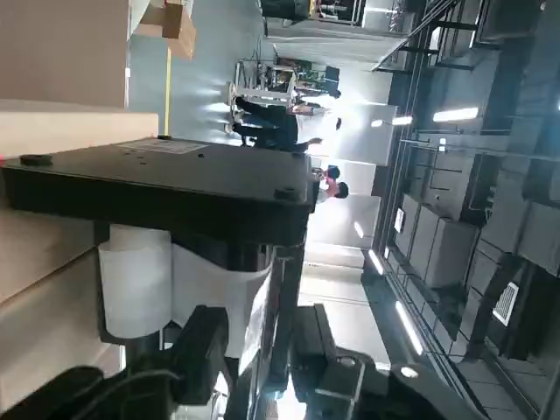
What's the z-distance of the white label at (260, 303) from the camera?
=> about 18 cm
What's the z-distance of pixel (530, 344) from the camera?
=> about 370 cm
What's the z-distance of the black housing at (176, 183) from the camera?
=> about 16 cm
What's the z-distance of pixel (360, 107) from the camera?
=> about 655 cm
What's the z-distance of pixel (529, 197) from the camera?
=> about 340 cm
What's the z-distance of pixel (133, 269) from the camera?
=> about 18 cm
